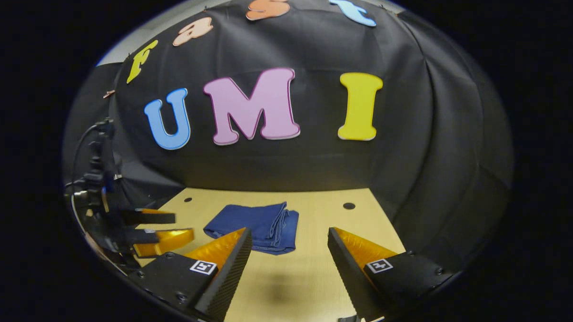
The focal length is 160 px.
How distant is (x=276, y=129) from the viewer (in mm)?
595

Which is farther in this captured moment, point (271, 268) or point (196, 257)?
point (271, 268)

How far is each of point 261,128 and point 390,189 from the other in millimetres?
689

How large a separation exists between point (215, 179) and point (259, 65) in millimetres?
649

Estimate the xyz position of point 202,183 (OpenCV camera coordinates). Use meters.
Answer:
(-0.468, 0.144, 0.756)

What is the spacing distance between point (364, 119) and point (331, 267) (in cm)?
60.2

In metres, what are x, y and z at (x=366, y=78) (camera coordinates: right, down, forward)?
(0.309, -0.365, 0.448)

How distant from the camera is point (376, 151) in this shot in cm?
60.4

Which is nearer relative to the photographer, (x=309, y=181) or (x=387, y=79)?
(x=387, y=79)

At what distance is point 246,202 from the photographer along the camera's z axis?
0.703 meters

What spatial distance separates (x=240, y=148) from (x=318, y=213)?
0.458 meters

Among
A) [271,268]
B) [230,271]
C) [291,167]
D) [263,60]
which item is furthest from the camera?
[291,167]

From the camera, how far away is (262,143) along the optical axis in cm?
62.8

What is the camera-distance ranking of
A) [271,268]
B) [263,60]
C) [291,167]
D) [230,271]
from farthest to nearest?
[291,167], [263,60], [271,268], [230,271]

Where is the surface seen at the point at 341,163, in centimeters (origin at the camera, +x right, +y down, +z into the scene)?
(24.9, 1.2, 65.4)

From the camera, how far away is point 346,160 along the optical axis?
644 mm

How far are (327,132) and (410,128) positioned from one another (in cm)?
40.1

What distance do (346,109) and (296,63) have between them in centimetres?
27.7

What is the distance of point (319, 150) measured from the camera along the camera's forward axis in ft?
2.067

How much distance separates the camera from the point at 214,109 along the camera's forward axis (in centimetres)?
55.5

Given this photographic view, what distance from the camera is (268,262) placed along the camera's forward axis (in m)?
0.354

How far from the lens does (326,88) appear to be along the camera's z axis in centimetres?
50.0
